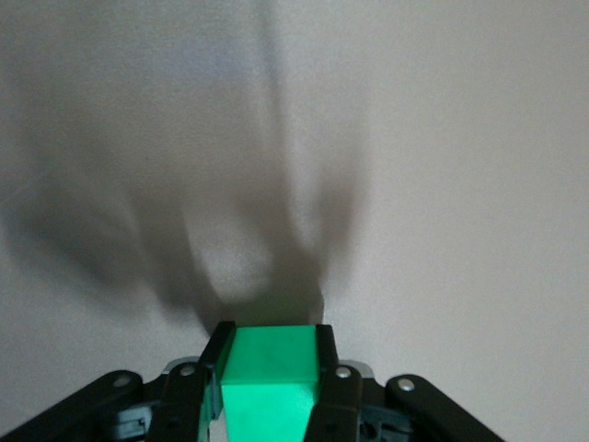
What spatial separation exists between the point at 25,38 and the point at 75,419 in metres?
0.114

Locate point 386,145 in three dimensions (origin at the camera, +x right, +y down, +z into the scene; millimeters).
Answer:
(35, -31, 139)

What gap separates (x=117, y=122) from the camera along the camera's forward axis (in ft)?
0.403

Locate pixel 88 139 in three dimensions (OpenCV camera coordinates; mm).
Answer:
(-73, -30, 123)

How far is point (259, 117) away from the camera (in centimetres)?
12.9

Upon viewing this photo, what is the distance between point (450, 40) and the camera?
0.418 ft

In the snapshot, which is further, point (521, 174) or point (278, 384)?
point (521, 174)

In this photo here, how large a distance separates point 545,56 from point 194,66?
0.130 m

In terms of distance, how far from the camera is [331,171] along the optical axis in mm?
140

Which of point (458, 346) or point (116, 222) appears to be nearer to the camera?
point (116, 222)

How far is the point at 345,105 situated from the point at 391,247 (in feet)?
0.210

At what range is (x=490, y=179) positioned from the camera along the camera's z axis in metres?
0.151

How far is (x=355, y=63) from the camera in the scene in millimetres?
126

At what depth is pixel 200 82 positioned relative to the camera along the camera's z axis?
12.2 cm

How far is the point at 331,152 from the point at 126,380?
0.105 metres

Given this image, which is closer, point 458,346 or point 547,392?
point 458,346

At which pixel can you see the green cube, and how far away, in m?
(271, 388), 0.122 m

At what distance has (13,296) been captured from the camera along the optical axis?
0.462ft
